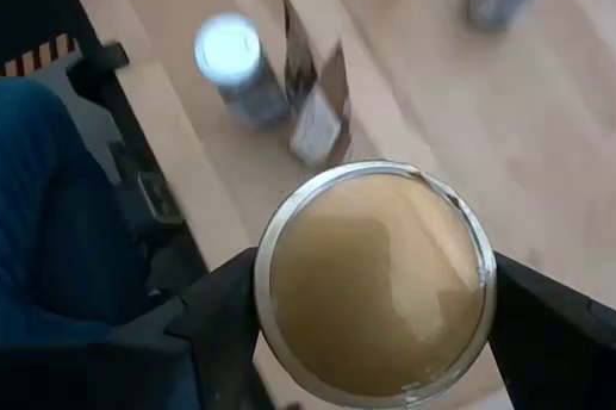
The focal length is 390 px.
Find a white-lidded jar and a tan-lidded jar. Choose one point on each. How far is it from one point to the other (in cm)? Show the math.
White-lidded jar: at (232, 62), depth ≈ 26.1 cm
Tan-lidded jar: at (375, 266), depth ≈ 8.8 cm
Difference across the image ≈ 13.3 cm
Depth difference = 26.1 − 8.8 = 17.3 cm
Total distance = √(difference across the image² + depth difference²) = √(13.3² + 17.3²) = 21.8 cm
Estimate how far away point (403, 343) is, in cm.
8.6
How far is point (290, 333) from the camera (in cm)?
8.5
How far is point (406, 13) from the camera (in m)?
0.374
